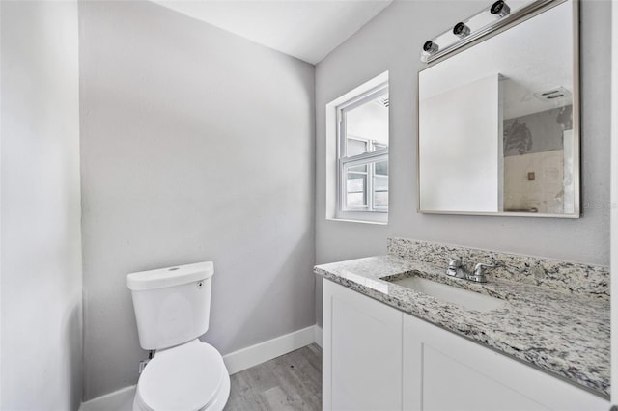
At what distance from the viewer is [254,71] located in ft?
6.09

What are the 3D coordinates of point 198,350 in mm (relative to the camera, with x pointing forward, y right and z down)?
(1276, -559, 734)

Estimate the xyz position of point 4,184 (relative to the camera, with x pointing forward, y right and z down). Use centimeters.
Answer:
(68, -83, -6)

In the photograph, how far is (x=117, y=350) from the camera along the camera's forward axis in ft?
4.64

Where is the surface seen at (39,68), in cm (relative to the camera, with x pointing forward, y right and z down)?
(88, -94, -48)

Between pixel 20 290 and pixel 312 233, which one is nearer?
pixel 20 290

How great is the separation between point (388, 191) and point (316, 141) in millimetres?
902

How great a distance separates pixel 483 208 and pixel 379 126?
1.04 meters

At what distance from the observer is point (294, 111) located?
2.06 m

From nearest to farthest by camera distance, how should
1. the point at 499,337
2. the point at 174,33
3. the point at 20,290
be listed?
the point at 499,337, the point at 20,290, the point at 174,33

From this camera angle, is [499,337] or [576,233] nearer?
[499,337]

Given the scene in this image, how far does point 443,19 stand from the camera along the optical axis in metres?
1.23

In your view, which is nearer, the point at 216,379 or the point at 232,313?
the point at 216,379

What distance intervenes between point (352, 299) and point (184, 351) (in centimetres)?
91

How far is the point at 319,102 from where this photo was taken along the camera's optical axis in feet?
7.02

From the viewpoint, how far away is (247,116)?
1.83 m

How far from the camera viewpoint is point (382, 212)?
1766mm

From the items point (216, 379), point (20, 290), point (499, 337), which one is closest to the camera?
point (499, 337)

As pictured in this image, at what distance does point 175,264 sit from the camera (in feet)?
5.10

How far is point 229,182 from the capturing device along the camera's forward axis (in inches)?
69.1

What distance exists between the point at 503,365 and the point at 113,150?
1864mm

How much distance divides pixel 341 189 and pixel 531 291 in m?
1.38

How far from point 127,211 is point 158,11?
1216 mm
